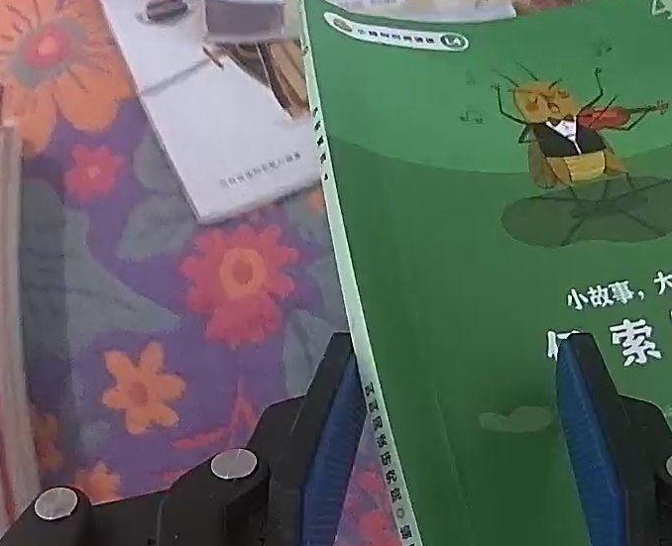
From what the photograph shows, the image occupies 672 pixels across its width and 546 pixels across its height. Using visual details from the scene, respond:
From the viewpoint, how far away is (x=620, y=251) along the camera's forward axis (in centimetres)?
15.1

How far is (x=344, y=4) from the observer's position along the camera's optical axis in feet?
0.941

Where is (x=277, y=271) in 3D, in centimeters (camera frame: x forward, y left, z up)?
(22.7, 2.2, 0.0)

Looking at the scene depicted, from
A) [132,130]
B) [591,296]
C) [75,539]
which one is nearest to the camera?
[75,539]

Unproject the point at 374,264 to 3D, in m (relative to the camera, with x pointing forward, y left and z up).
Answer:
(0.139, -0.009, 0.002)

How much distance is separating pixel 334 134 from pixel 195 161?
0.341 feet

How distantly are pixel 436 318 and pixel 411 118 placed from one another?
62 millimetres

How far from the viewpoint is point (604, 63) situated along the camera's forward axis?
0.187 meters

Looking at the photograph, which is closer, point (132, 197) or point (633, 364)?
point (633, 364)

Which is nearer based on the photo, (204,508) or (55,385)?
(204,508)

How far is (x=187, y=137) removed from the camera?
0.809 feet

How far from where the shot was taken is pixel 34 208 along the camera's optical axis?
228 millimetres

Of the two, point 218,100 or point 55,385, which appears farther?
point 218,100

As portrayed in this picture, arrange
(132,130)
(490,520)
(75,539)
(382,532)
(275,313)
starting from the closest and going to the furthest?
(75,539)
(490,520)
(382,532)
(275,313)
(132,130)

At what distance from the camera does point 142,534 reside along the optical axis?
77mm

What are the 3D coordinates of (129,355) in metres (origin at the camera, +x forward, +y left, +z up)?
(0.204, 0.073, -0.030)

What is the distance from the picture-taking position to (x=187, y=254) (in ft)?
0.738

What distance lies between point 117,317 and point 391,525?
0.384ft

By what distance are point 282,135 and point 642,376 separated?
176 millimetres

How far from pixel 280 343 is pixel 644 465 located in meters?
0.150

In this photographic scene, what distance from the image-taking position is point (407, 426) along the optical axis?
12.2 centimetres

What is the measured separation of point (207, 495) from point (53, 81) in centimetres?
24.4

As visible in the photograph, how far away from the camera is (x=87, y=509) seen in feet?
0.256
